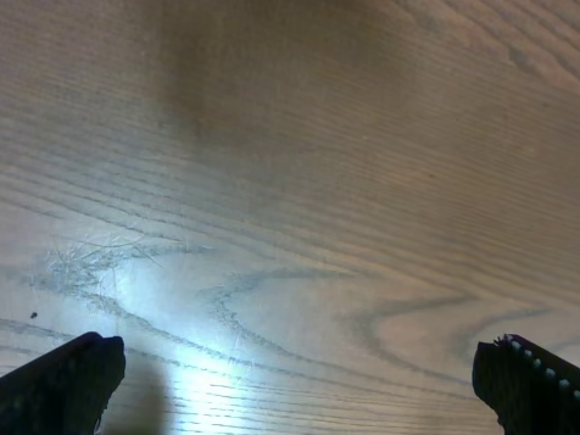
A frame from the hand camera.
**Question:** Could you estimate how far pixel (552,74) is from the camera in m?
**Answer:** 0.298m

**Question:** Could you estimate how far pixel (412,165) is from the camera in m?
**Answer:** 0.287m

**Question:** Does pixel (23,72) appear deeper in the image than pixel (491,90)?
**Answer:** no

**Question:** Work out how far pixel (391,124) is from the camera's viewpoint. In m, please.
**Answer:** 0.278m

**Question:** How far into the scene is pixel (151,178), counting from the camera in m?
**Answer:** 0.249m

